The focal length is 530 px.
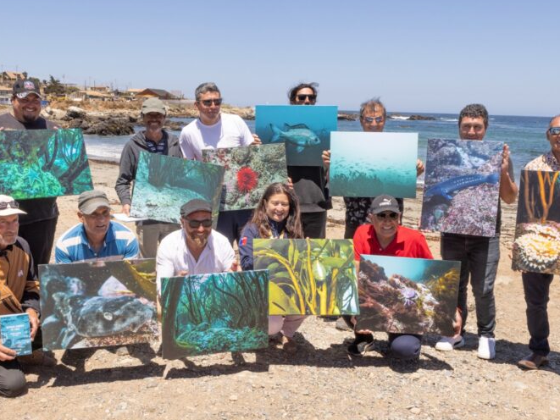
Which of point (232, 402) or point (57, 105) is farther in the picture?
point (57, 105)

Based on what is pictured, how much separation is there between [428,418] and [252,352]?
1.54 m

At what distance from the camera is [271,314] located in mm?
4369

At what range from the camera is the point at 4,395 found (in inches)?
149

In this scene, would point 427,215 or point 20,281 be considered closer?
point 20,281

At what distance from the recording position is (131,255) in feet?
14.4

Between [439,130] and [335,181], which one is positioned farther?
[439,130]

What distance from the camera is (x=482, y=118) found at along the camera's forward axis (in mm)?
4799

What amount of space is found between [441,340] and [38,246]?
3.87m

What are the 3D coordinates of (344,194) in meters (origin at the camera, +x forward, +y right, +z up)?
(4.99, 0.59, 0.15)

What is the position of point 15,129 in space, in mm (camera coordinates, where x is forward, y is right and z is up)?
(4309, -2260, 685)

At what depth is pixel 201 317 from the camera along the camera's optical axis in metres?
4.10

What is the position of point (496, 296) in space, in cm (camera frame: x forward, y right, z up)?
(744, 288, -116)

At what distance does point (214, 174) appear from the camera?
4.75m

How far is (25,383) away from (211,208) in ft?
6.38

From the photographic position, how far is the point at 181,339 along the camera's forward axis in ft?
13.3

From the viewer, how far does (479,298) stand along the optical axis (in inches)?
196

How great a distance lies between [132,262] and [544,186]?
10.7 feet

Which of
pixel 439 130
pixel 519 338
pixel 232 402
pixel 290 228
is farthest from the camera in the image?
pixel 439 130

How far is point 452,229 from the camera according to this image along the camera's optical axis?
4.71 metres

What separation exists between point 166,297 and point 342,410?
1.54 meters

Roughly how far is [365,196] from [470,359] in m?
1.73

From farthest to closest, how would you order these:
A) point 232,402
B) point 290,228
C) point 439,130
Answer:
point 439,130 → point 290,228 → point 232,402
